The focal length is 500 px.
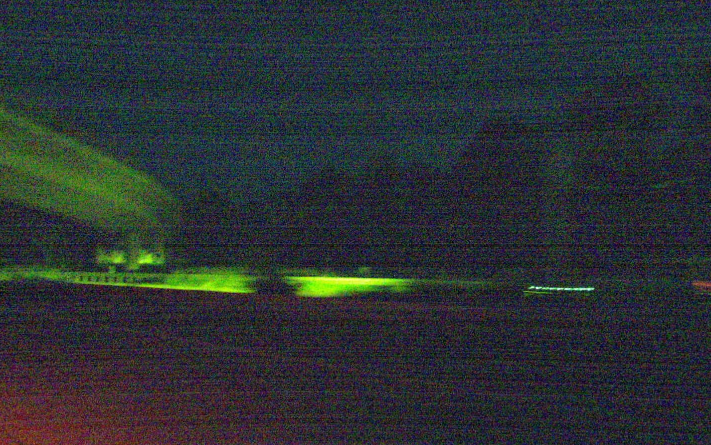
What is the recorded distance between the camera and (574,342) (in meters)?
5.95

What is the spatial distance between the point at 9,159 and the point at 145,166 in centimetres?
999

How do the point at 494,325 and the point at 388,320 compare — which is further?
the point at 388,320

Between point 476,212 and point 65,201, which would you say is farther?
point 476,212

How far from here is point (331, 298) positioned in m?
8.59

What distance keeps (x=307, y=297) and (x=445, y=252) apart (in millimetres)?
51389

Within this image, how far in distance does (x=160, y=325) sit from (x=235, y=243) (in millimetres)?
53828

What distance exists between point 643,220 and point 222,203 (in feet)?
168

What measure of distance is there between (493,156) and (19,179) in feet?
168

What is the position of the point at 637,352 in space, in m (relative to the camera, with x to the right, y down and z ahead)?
(3.36, 1.52, 6.16)

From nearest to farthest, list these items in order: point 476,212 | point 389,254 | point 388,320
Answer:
1. point 388,320
2. point 476,212
3. point 389,254

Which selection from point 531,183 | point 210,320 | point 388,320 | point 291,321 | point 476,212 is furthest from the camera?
point 476,212

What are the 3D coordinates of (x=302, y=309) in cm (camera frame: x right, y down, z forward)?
(-92, 146, 846)

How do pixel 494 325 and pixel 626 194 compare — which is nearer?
pixel 494 325

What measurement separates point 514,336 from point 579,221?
43.4 metres

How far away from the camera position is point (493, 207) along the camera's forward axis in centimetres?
6211

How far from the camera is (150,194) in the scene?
1332 inches

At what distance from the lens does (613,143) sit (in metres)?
48.0

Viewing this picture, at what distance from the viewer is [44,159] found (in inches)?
892

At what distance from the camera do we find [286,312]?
8.71 m

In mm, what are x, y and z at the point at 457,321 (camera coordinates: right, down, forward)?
(1375, 1306, 6813)

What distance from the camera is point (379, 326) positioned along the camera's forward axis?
8059 mm

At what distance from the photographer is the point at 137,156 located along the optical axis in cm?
2922
